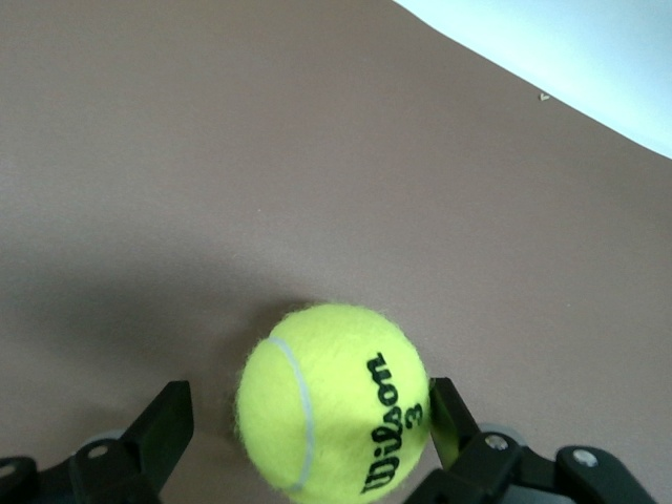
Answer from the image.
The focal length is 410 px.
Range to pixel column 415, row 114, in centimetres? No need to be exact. Approx. 21 centimetres
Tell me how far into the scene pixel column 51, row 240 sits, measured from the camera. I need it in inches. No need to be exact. Approx. 6 inches
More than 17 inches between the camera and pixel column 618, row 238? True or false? False
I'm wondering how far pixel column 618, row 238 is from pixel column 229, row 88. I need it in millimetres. Approx. 220 millimetres
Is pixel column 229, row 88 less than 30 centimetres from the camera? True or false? True
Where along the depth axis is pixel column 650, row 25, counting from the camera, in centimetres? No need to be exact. Approx. 24 centimetres
